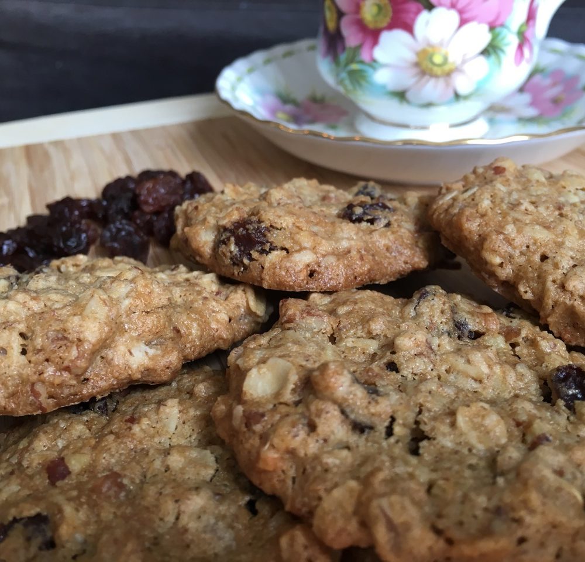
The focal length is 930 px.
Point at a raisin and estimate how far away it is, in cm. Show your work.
Location: (246, 240)
Opposite edges: (219, 239), (278, 248)
Apparent size = √((278 - 219)² + (248 - 239)²) = 60 px
Actual size ≈ 1.5 cm
Distance = focal length × actual size / apparent size = 930 × 1.5 / 60 = 23.2 cm
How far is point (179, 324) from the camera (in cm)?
22.4
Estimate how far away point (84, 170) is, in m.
0.341
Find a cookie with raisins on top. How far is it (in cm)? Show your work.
Location: (308, 235)
Opposite edges: (176, 232), (436, 239)
Apparent size = √((436 - 176)² + (239 - 232)²) = 260 px
Actual size ≈ 6.7 cm
Distance = focal length × actual size / apparent size = 930 × 6.7 / 260 = 24.0 cm
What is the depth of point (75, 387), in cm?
20.8
